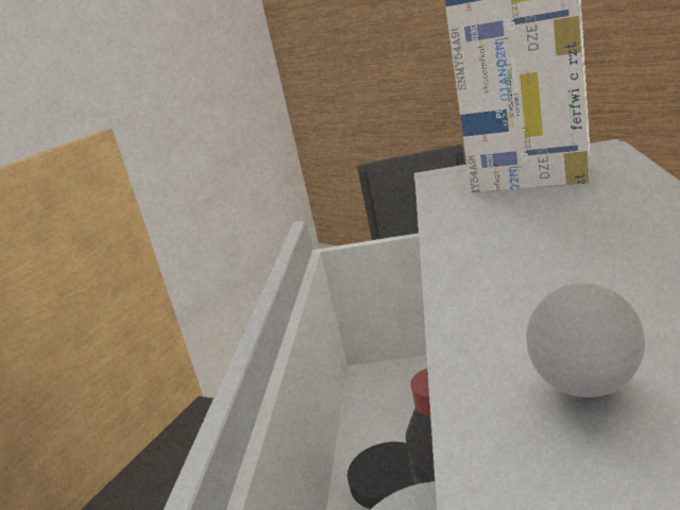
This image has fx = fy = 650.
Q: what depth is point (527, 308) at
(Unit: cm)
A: Around 31.3 cm.
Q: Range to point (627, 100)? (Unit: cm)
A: Looks like 255.1 cm.
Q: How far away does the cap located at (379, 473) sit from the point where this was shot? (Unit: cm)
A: Depth: 45.3 cm.
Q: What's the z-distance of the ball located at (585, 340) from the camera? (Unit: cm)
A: Roughly 22.0 cm from the viewpoint.
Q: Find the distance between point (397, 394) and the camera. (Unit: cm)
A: I'd say 55.5 cm.
